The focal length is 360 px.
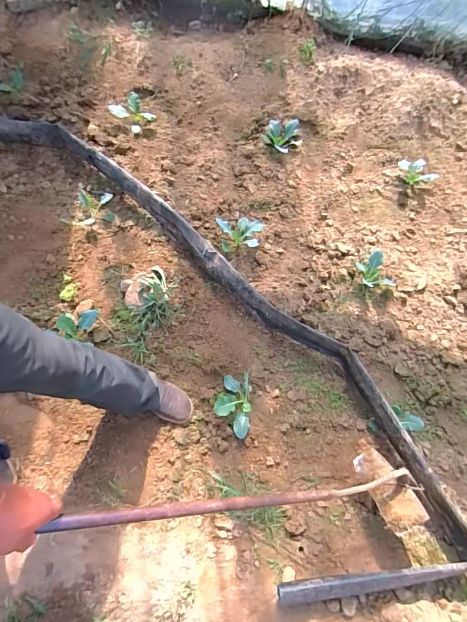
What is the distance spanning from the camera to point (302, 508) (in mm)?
1105

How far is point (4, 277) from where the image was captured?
138.1 centimetres

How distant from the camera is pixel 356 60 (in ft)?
5.30

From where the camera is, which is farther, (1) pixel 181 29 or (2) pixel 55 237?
(1) pixel 181 29

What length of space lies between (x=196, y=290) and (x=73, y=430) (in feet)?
2.04

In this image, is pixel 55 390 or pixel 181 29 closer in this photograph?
pixel 55 390

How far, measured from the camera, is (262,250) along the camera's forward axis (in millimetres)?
1423

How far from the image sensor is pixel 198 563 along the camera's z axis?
39.81 inches

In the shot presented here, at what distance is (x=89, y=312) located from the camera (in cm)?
127.7

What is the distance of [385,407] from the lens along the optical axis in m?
1.12

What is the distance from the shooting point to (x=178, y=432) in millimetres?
1180

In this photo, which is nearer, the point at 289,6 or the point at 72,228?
the point at 72,228

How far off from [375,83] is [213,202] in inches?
35.77

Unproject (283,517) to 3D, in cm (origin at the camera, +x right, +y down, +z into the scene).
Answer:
(15.1, 62.0, 108.1)

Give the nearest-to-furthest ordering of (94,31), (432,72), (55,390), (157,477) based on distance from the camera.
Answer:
(55,390) → (157,477) → (432,72) → (94,31)

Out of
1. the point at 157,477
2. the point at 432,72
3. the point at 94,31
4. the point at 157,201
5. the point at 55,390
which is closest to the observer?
the point at 55,390

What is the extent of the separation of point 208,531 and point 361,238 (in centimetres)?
117.4

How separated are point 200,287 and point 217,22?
1380 millimetres

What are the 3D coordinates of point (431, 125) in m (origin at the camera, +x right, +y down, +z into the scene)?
(0.871, -0.815, 1.584)

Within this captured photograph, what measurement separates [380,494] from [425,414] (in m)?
0.36

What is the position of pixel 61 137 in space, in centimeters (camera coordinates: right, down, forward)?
(-72.5, -73.2, 152.0)

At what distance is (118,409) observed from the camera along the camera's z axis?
1.07 metres

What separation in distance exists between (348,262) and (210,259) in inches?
20.99
